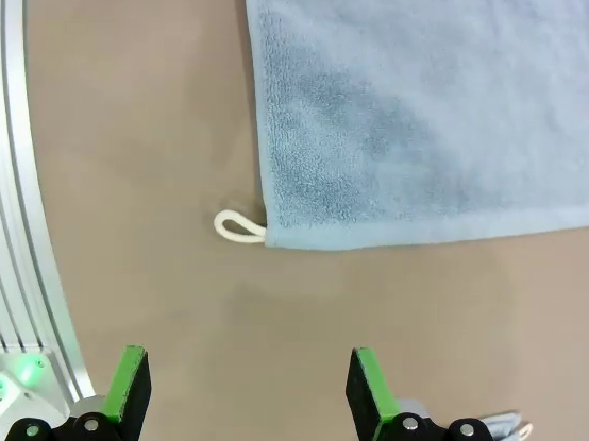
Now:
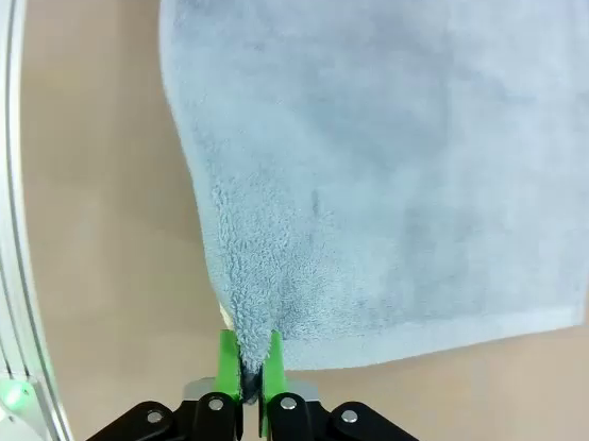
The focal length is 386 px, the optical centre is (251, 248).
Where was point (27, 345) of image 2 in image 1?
[38, 314]
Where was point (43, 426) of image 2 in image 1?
[60, 399]
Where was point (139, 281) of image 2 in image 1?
[157, 208]
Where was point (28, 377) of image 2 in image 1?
[41, 349]
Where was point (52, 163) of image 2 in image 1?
[63, 101]
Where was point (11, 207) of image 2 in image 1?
[13, 173]
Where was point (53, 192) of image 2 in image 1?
[65, 130]
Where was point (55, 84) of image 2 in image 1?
[63, 28]
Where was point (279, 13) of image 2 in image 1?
out of view
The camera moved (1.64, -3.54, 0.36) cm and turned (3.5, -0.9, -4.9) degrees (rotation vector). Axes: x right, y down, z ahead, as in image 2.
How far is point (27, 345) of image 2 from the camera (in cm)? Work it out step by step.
Match in image 1: (38, 314)
Lens distortion: too large to triangulate
Depth by eye ≈ 39.6 cm
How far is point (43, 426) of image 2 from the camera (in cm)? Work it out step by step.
Match in image 1: (60, 399)
Lens distortion: too large to triangulate
Depth by eye ≈ 42.0 cm
